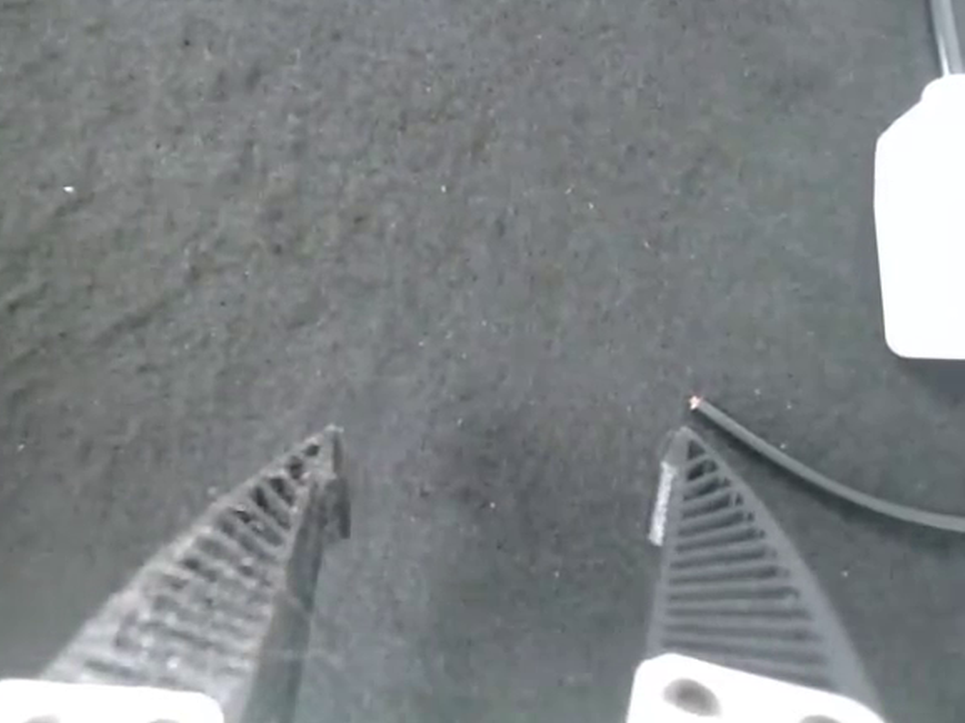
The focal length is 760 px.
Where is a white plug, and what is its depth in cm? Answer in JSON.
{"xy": [919, 202], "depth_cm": 14.8}
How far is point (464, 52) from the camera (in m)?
0.171
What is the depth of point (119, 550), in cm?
15.6
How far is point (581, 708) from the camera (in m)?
0.143
